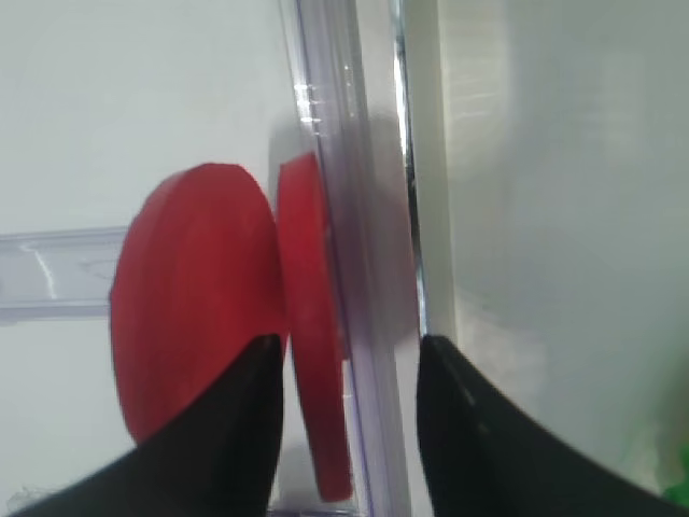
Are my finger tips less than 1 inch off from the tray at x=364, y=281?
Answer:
No.
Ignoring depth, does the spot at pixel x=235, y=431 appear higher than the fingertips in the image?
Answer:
No.
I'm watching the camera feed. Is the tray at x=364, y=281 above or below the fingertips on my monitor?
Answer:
Above.
